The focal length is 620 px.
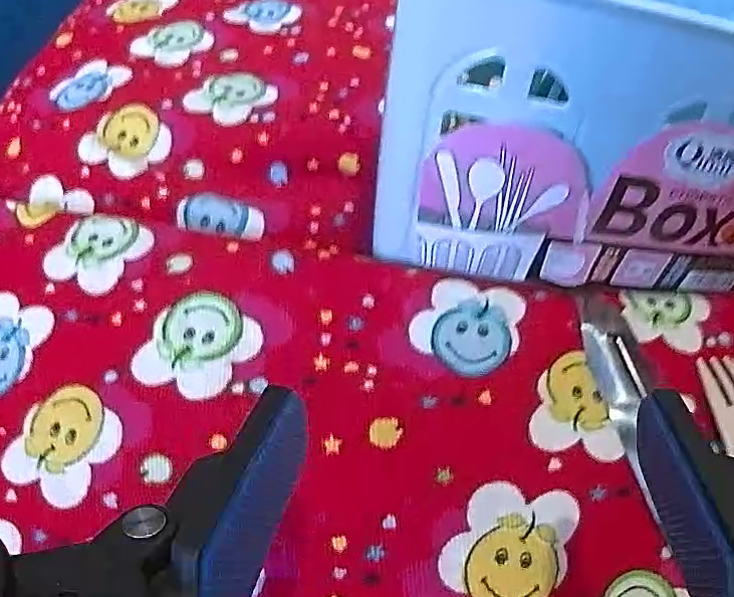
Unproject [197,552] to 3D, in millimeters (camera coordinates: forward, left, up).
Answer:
(77, 24, -34)

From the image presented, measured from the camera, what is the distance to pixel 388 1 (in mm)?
325

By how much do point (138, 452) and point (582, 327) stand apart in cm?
14.7

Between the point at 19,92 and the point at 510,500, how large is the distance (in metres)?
0.281

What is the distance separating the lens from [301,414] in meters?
0.121

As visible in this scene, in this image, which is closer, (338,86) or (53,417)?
(53,417)

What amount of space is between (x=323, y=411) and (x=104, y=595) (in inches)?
4.52

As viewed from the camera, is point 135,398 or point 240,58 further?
point 240,58

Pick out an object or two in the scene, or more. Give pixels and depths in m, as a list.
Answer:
- red smiley tablecloth [251, 313]: 0.201 m
- metal utensil [618, 373]: 0.186 m
- light blue utensil box [623, 142]: 0.165 m

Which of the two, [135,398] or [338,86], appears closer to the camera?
[135,398]

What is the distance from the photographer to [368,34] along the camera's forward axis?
0.987 feet

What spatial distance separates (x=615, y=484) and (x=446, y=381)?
6.0 centimetres

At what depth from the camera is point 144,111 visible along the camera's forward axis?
255 millimetres

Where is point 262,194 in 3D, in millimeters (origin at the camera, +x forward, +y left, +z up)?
(252, 44, 42)

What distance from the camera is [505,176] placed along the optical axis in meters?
0.178

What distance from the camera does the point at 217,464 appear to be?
96 mm

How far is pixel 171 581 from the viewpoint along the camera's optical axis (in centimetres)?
7.5

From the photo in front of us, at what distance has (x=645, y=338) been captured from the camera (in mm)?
199
